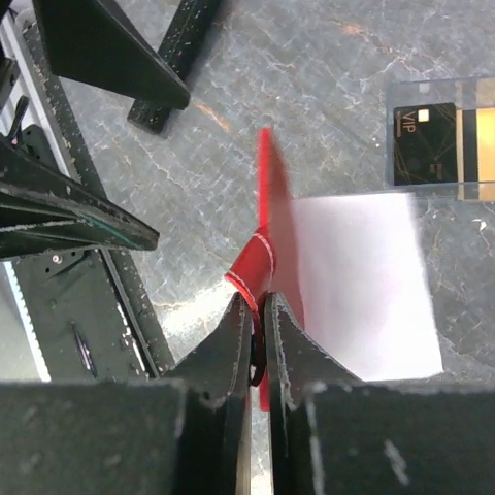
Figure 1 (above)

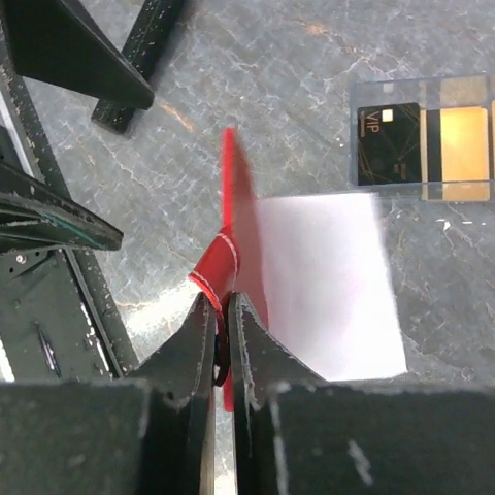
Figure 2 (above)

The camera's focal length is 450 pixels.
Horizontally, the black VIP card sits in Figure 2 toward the right.
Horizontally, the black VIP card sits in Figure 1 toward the right.
